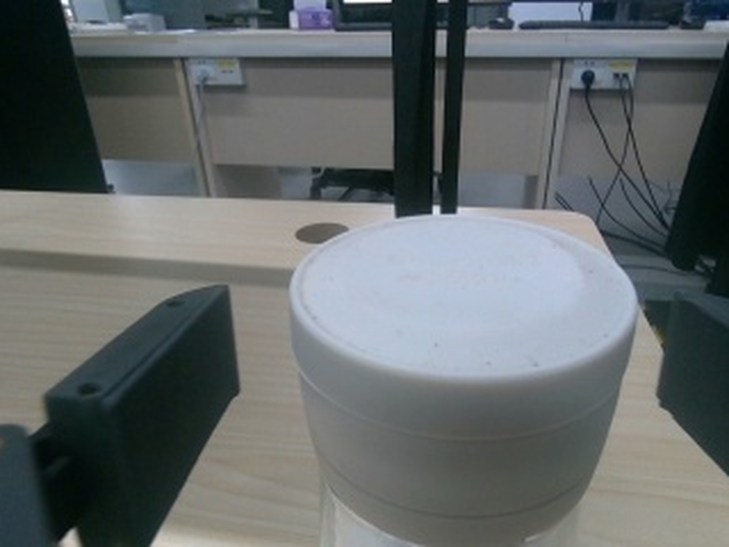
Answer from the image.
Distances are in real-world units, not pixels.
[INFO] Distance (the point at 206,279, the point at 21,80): 58.1 inches
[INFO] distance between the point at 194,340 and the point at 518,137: 62.3 inches
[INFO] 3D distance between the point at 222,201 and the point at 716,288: 49.0 inches
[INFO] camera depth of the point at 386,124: 63.8 inches
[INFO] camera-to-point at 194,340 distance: 3.2 inches
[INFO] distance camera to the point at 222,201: 20.3 inches
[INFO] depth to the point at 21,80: 57.0 inches
